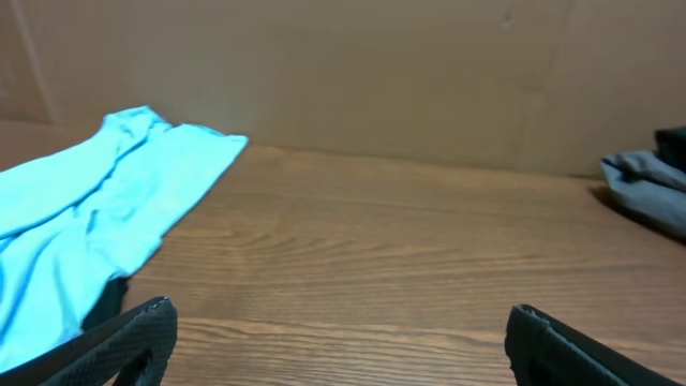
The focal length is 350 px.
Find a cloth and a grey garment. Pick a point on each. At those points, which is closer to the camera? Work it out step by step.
Cloth: pixel (93, 199), depth ≈ 38.1 cm
Grey garment: pixel (646, 182), depth ≈ 54.1 cm
Comparison: 38.1 < 54.1
Closer: cloth
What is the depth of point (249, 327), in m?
0.287
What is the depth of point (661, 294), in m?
0.393
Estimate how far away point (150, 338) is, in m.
0.083
